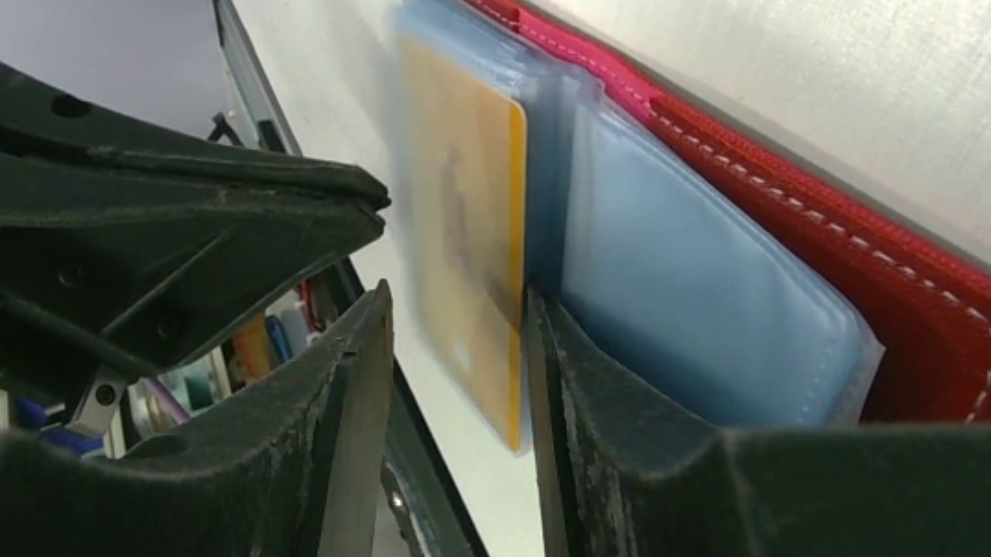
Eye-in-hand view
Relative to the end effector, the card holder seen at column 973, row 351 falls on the right.
